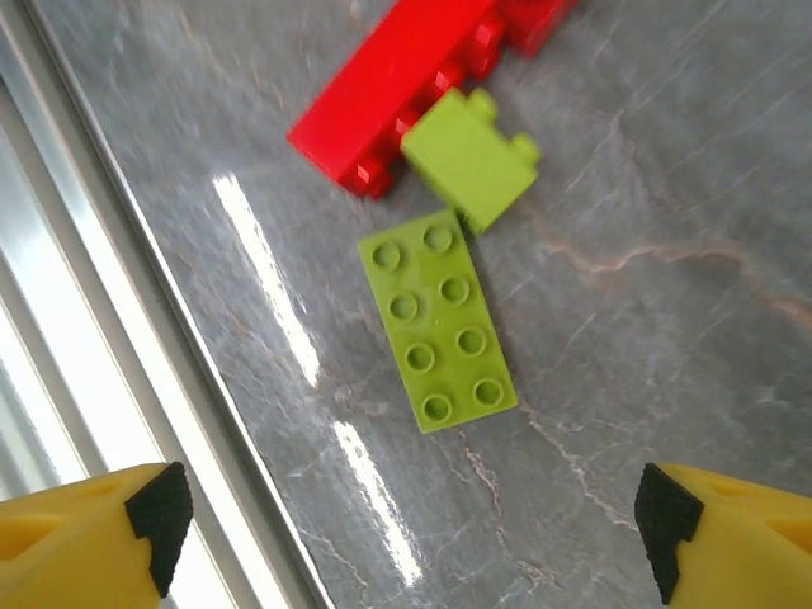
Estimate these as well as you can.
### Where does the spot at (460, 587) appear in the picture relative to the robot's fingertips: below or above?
below

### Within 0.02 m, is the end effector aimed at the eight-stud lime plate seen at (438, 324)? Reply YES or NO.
YES

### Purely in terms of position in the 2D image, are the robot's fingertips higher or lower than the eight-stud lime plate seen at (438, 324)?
lower

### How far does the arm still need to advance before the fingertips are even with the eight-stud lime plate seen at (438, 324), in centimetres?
approximately 6 cm

